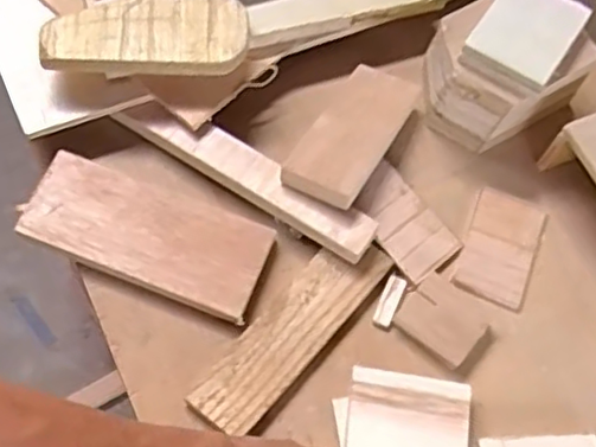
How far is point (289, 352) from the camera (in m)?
0.575
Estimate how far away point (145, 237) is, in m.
0.601
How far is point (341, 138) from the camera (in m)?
0.627
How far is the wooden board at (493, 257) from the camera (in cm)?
62.3
